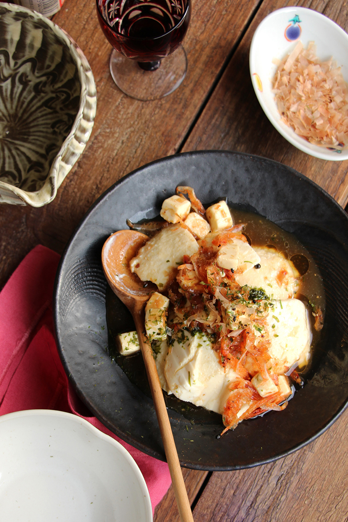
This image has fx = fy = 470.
Q: How much distance separates the camera from the wine glass base?
A: 41.5 centimetres
Q: Please determine how far apart the tofu block at [197, 372] and the wine glass base at [147, 78] are.
A: 25.6 centimetres
Q: What's the depth to the tofu block at [197, 372]?
A: 36.0 centimetres
Q: What's the camera's distance to pixel [177, 277]?
A: 36.9 centimetres
Q: Q: distance between pixel [177, 277] and pixel [203, 177]?
A: 8.7 centimetres
Q: Let me know the depth of pixel [195, 265].
A: 36.5 centimetres
Q: Pixel [132, 435] is how far from pixel [195, 265]?
A: 13.6 centimetres
Q: How far does the camera sit from pixel [132, 435]?
A: 34.8 centimetres
